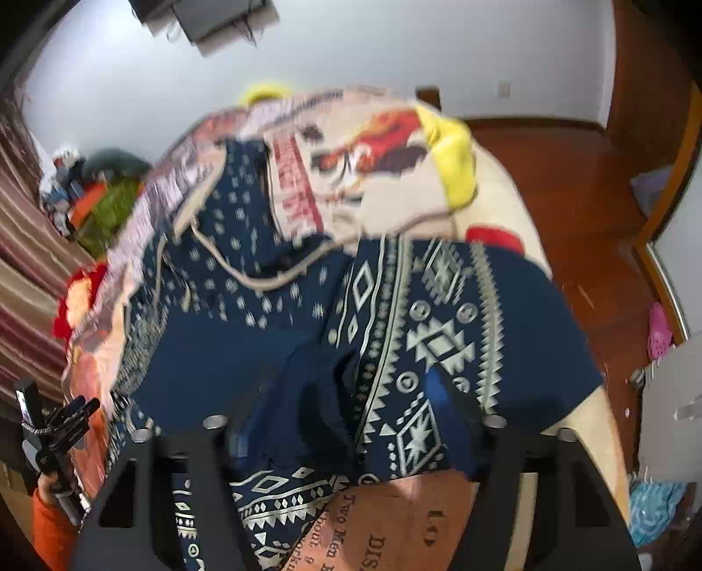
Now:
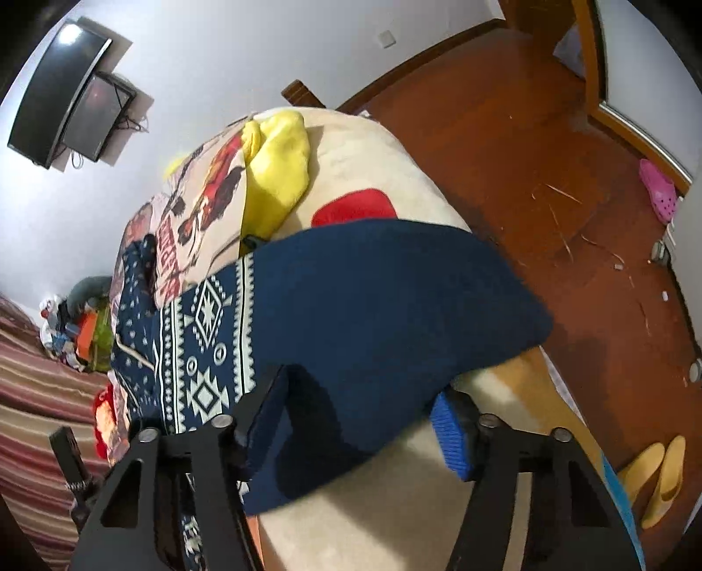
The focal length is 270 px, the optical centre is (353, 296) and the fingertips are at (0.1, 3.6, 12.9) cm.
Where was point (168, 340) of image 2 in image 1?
[389, 274]
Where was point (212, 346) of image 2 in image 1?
[455, 303]
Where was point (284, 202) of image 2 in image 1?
[452, 200]
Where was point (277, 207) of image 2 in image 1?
[447, 201]
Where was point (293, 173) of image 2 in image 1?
[466, 184]
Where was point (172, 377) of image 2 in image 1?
[389, 313]
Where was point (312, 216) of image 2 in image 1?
[468, 227]
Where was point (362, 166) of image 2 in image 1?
[507, 209]
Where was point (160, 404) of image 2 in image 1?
[359, 336]
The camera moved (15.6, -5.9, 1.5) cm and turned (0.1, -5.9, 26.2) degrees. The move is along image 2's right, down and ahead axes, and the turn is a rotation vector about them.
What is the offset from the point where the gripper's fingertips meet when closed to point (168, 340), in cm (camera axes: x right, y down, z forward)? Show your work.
In image 1: (389, 274)
Lens distortion: too large to triangulate
Depth ≈ 15.0 cm
Right of the camera ≈ -12.6 cm
Down from the camera ≈ 3.0 cm
Offset = (right, down, depth) - fingertips = (-12.6, 3.0, 15.0) - (0.1, 3.6, 12.9) = (-12.7, -0.6, 2.1) cm
Would closing now pinch that exact spot? no
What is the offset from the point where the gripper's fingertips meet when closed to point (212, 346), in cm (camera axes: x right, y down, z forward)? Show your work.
In image 1: (455, 303)
Lens distortion: too large to triangulate
Depth ≈ 13.9 cm
Right of the camera ≈ -8.2 cm
Down from the camera ≈ 2.9 cm
Offset = (right, down, depth) - fingertips = (-8.2, 2.9, 13.9) - (0.1, 3.6, 12.9) = (-8.3, -0.7, 1.0) cm
Would closing now pinch that exact spot? no
